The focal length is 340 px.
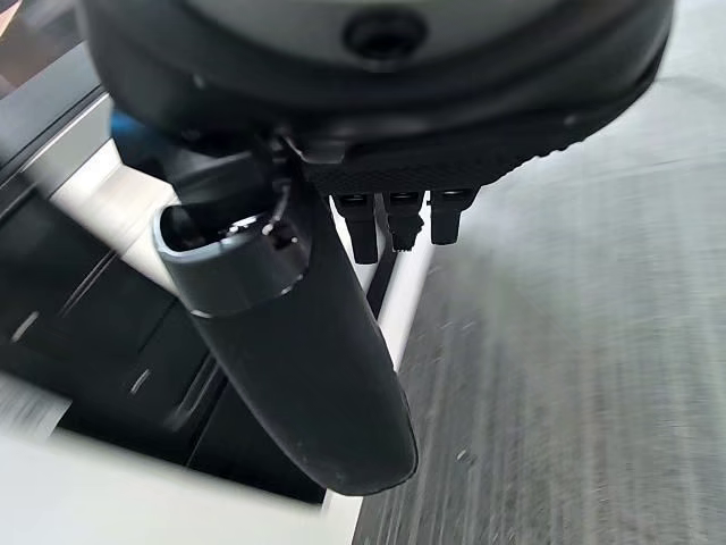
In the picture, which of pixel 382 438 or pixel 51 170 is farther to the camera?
pixel 51 170

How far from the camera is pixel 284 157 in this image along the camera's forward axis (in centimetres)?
6.2

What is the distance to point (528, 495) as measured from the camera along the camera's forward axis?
0.457 metres

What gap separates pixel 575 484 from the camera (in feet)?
1.445

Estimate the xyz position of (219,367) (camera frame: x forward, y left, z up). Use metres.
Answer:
(0.370, 0.152, -0.088)

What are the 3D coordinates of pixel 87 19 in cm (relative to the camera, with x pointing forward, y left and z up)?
(4.4, 3.6, 3.6)

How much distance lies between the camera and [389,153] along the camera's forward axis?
6.2cm

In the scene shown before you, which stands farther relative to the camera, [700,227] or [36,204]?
[700,227]

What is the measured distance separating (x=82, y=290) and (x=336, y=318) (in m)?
0.306

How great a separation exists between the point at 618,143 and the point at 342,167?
0.957 meters

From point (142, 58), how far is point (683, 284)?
0.717 m

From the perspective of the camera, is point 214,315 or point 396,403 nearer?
point 214,315

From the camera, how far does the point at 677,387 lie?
44.8cm

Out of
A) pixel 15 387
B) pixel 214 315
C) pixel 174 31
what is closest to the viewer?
pixel 174 31

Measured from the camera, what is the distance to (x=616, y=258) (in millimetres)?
602

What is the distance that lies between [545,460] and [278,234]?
55.3 cm

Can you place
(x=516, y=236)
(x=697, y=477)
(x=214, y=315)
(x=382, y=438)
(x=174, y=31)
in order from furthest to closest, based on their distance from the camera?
1. (x=516, y=236)
2. (x=697, y=477)
3. (x=382, y=438)
4. (x=214, y=315)
5. (x=174, y=31)

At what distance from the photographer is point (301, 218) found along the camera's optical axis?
65 mm

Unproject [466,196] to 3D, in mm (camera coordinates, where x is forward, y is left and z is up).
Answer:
(106, -33, 28)

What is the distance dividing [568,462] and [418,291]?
0.411 metres

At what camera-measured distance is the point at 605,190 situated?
0.702 m

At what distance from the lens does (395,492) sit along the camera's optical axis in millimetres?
537

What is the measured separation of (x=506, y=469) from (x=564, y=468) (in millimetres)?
74
